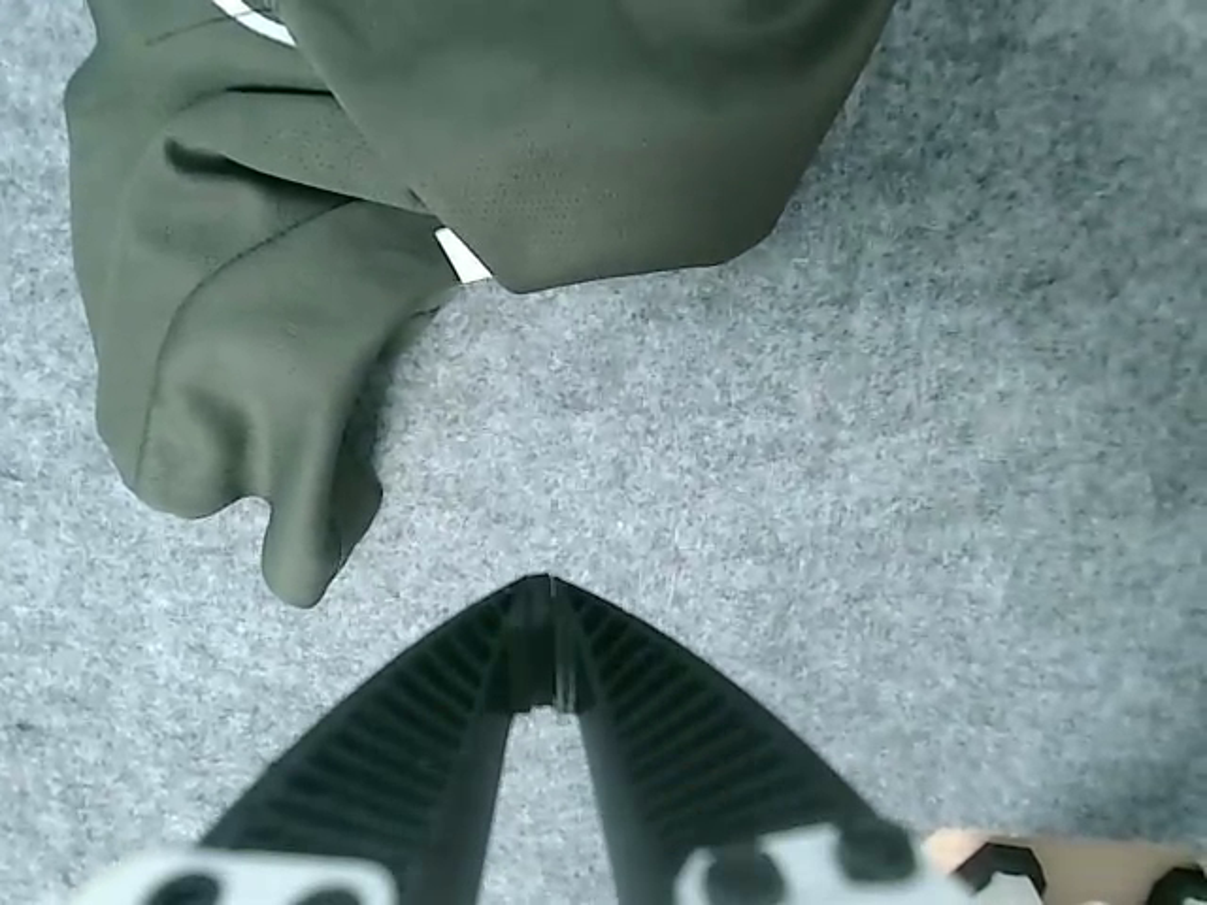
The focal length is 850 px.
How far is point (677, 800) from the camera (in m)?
0.087
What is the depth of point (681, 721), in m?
0.099
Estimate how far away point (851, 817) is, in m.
0.084
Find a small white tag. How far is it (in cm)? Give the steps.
Location: (472, 272)
Edge pixels: (436, 232), (479, 280)
Span in the image = √((479 - 436)² + (280 - 232)²) = 64 px
Real span ≈ 1.3 cm
Distance = focal length · real span / span in the image = 850 · 1.3 / 64 = 17.3 cm
